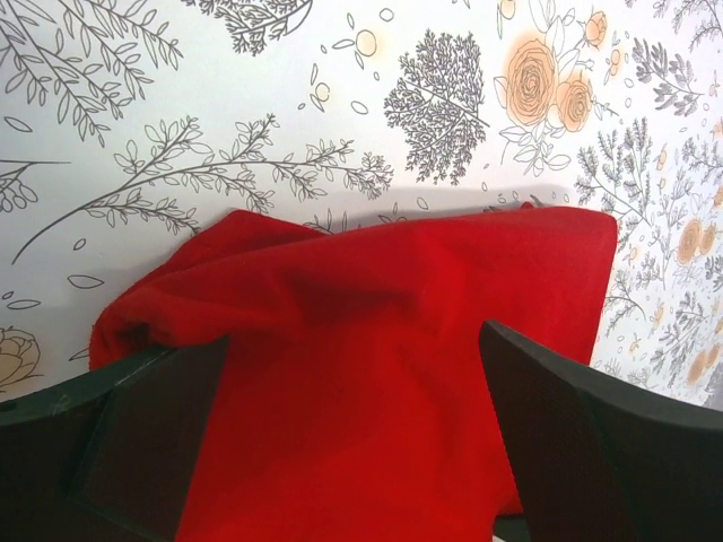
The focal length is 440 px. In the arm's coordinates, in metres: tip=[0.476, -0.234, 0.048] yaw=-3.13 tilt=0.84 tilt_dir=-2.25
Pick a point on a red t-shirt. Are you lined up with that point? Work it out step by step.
Red t-shirt: pixel (373, 328)
Spot straight below the gripper: (318, 312)
Gap right in the picture ~ 0.026 m
Gap up in the picture ~ -0.012 m
Picture right, in the arm's axes = (cos(yaw), sin(yaw)) = (cos(-3.13), sin(-3.13)) = (-1.000, -0.012)
Picture up, in the arm's axes = (-sin(yaw), cos(yaw)) = (0.012, -1.000)
Move = gap right * picture right + gap up * picture up = 0.026 * (-1.000, -0.012) + (-0.012) * (0.012, -1.000) = (-0.026, 0.012) m
Goal = tip + move = (0.476, -0.234) + (-0.026, 0.012) = (0.450, -0.222) m
Distance to move = sqrt((-0.026)**2 + 0.012**2) = 0.029 m
Lined up (within 0.02 m)? 0.029 >= 0.02, so no
